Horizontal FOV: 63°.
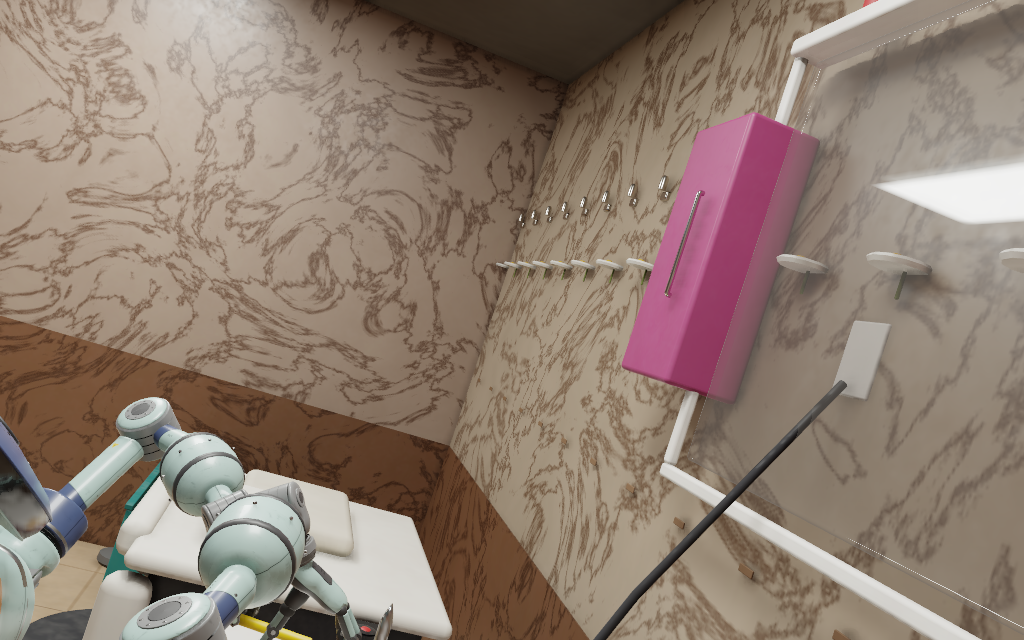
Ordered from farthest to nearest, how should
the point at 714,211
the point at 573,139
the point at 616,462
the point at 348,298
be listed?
the point at 348,298 > the point at 573,139 > the point at 616,462 > the point at 714,211

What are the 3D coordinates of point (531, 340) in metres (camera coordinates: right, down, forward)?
(0.084, 0.088, 3.576)

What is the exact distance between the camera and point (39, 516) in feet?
3.240

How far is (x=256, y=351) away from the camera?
13.797 ft

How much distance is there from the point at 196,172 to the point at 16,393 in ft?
4.445

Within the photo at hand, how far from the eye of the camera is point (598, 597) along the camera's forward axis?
7.124 feet

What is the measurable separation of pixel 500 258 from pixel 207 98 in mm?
1666

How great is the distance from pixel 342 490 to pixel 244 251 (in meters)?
1.328

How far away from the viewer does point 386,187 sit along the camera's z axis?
14.106 ft

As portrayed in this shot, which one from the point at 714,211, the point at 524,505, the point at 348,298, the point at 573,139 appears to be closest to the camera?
the point at 714,211

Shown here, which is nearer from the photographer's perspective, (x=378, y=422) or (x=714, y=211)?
(x=714, y=211)

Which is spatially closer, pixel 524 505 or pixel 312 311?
pixel 524 505

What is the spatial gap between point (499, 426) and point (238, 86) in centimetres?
213.1

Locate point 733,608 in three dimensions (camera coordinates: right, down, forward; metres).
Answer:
(0.427, 0.556, 1.601)

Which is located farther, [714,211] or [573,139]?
[573,139]

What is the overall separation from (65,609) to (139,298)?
4.781 ft

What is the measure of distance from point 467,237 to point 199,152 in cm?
139.6

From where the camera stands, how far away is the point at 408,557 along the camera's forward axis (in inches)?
94.78

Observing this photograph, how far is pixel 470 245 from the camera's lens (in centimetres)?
441.7

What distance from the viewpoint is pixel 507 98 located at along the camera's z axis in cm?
441.3

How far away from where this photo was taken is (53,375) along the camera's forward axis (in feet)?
13.110

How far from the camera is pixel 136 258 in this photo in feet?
13.291

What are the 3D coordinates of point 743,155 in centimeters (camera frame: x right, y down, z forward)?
(49.9, -35.5, 179.0)
